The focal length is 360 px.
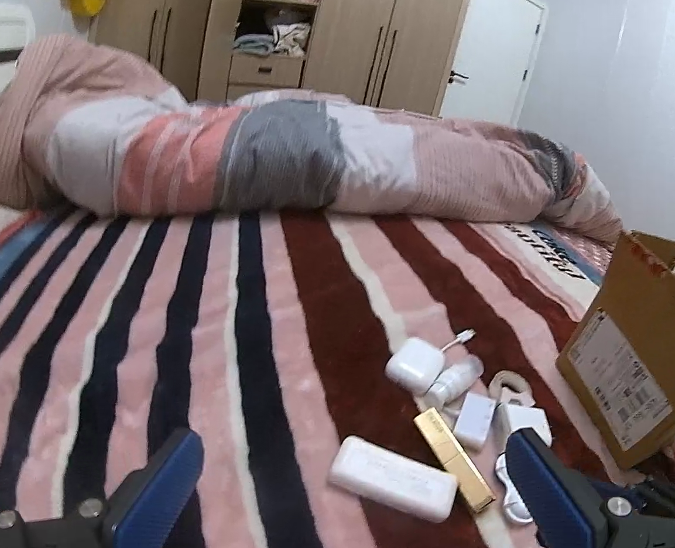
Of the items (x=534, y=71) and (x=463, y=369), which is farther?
(x=534, y=71)

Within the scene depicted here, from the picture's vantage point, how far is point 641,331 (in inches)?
8.90

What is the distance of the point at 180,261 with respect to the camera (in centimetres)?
41.2

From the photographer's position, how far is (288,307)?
0.353 m

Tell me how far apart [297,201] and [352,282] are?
0.718 ft

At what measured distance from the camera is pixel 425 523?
18.6cm

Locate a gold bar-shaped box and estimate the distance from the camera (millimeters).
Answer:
(454, 459), 225 millimeters

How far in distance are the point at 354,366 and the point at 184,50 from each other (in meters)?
2.050

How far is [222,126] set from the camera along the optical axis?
53.0 cm

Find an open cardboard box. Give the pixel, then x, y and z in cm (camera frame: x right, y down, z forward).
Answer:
(655,351), at (26.8, 5.3, 20.8)

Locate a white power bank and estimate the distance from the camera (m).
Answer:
(393,478), 0.200 m

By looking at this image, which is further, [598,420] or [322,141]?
[322,141]

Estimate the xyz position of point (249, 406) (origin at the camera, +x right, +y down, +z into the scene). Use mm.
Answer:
(-67, 97, 248)

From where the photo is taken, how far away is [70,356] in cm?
25.0

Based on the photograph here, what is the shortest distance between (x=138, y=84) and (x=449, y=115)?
245.8 centimetres

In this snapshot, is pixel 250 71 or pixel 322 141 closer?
pixel 322 141

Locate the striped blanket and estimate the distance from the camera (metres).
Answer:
[181, 339], 0.294 metres

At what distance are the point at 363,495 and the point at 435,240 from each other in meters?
0.443

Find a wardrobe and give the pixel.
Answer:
(287,12)

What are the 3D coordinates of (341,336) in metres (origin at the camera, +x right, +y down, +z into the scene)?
(0.003, 0.058, 0.326)

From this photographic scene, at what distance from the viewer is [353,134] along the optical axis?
596 millimetres

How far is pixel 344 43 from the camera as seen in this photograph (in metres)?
1.743
